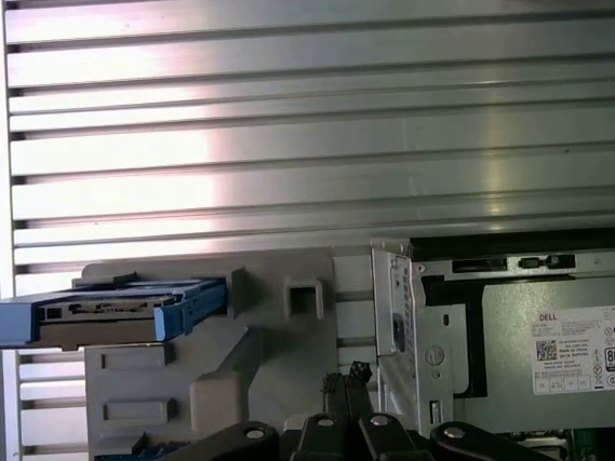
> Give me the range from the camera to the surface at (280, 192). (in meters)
0.376
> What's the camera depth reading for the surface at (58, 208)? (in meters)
0.384
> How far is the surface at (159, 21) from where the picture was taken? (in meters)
0.381
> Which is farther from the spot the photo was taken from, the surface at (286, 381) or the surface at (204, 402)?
surface at (286, 381)
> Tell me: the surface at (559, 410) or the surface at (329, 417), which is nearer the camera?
surface at (329, 417)
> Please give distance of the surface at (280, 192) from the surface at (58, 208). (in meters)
0.199
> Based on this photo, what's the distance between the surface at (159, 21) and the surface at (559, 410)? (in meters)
0.417
